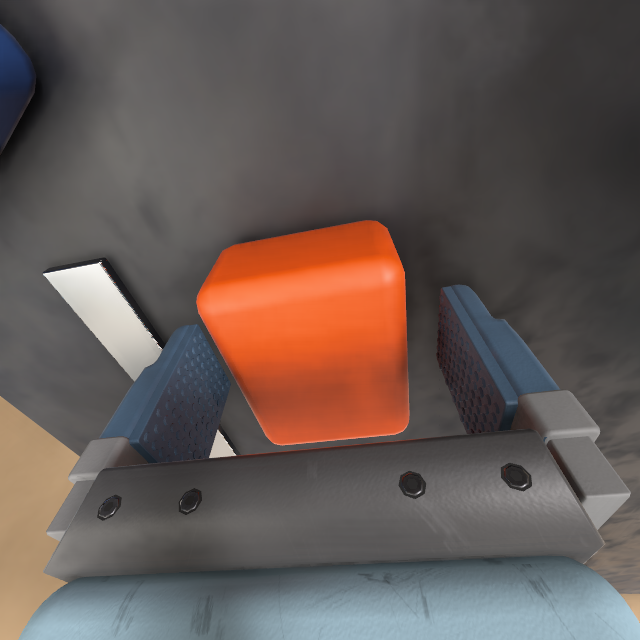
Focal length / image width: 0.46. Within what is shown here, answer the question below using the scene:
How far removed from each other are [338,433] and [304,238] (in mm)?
84

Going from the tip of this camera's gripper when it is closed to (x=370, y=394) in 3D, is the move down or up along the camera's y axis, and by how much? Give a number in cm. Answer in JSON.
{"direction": "down", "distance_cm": 2.0}

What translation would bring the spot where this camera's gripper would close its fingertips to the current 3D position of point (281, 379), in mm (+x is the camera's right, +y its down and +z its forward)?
(-15, 13, -16)

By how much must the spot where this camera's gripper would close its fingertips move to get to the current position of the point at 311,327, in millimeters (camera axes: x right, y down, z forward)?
(-4, -7, -32)

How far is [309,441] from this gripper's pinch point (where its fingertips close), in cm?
4.8

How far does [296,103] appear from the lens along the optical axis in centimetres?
9.7

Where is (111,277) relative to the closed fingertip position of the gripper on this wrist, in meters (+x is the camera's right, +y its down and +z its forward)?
(-0.090, -0.027, 0.001)

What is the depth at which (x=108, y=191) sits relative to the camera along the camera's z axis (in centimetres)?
11.4

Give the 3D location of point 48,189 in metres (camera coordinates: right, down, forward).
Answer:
(-0.100, -0.048, 0.114)

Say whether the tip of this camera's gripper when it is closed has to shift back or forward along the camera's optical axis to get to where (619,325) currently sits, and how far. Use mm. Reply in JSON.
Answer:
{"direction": "forward", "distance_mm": 20}

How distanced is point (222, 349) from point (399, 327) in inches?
2.37

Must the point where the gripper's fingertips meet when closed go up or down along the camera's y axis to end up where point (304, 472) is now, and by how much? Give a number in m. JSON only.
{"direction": "down", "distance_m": 0.021}

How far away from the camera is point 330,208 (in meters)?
0.12

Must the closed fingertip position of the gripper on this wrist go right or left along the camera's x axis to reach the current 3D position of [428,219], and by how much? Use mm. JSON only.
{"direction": "right", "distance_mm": 41}

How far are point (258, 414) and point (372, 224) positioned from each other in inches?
3.46

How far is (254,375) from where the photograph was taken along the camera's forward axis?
114 millimetres

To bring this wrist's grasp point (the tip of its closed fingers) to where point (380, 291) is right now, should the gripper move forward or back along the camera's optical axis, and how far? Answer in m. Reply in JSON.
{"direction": "back", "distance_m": 0.041}

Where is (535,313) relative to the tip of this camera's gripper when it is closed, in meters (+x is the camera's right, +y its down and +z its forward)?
(0.101, -0.012, 0.016)

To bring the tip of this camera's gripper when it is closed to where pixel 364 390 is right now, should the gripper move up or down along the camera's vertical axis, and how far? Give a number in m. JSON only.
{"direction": "down", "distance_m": 0.018}

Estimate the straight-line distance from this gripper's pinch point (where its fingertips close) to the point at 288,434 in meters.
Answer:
0.04
